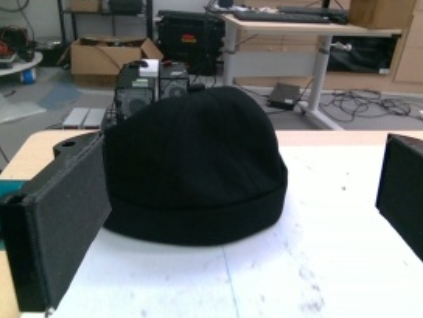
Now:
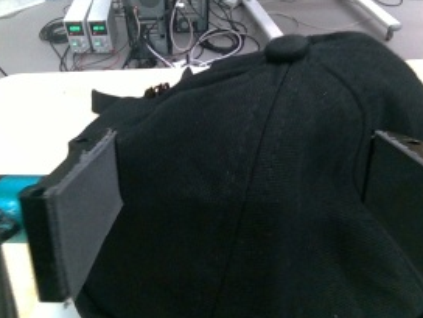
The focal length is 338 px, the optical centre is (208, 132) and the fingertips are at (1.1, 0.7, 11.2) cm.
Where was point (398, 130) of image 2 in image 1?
[242, 120]
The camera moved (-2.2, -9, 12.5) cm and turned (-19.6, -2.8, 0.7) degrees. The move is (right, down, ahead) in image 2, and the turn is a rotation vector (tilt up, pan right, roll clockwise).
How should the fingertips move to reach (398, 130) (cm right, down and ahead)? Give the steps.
Match in image 1: (242, 120)
Lens distortion: small
Without the rotation = (242, 120) rotated by (19.6, 2.8, -0.7) degrees = (261, -3)
Disparity in x = 261 - 398 = -137 px
Pixels from centre = 261 - 208 = 53 px
Depth = (focal length * move right - pixels from centre * move ahead) / disparity = (338 * (-2.2) - 53 * 12.5) / (-137) = (-743.6 - 662.5) / (-137) = -1406.1 / (-137) = 10.3 cm
Right of the camera = (x - centre x) * depth / focal length = (398 - 208) * 10.3 / 338 = 5.8 cm
Down from the camera = (y - centre y) * depth / focal length = (130 - 132) * 10.3 / 338 = -0.1 cm
Offset = (right, down, depth) - fingertips = (5.8, -0.1, 10.3) - (1.1, 0.7, 11.2) = (4.7, -0.8, -0.9) cm
Would the fingertips close on that exact spot? maybe
